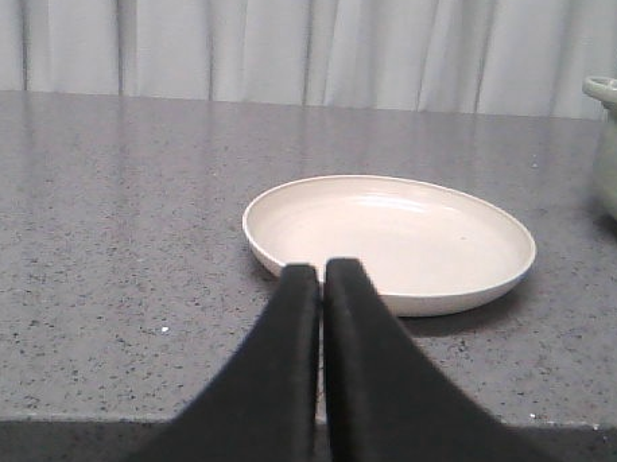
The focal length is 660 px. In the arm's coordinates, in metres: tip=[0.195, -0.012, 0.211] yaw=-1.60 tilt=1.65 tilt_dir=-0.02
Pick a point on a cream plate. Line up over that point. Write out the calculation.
Cream plate: at (388, 239)
Where the gripper would land: below the image
Offset right in the image ≈ 0.062 m
Offset up in the image ≈ 0.332 m
Image right, in the arm's axes = (cos(yaw), sin(yaw)) = (cos(-1.60), sin(-1.60)) = (-0.029, -1.000)
Image up, in the arm's axes = (-sin(yaw), cos(yaw)) = (1.000, -0.029)
Move = offset right * image right + offset up * image up = 0.062 * (-0.029, -1.000) + 0.332 * (1.000, -0.029) = (0.330, -0.072) m
Goal = tip + move = (0.195, -0.012) + (0.330, -0.072) = (0.525, -0.084) m
Length of the move = sqrt(0.330^2 + (-0.072)^2) = 0.338 m
Already lined up (within 0.02 m)? 0.338 >= 0.02, so no
